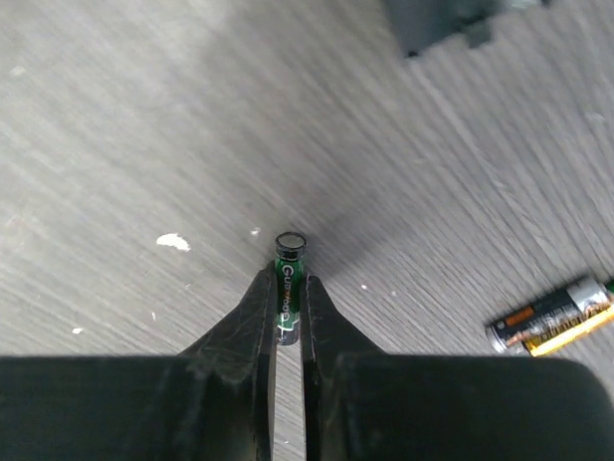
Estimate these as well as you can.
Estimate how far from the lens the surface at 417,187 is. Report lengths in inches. 5.2in.
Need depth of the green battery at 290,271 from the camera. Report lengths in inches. 5.4in.
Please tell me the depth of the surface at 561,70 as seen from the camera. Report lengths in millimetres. 113mm.
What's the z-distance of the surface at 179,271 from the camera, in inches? 5.9in.
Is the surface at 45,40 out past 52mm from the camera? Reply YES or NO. YES.
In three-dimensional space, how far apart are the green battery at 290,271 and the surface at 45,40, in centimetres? 9.1cm.
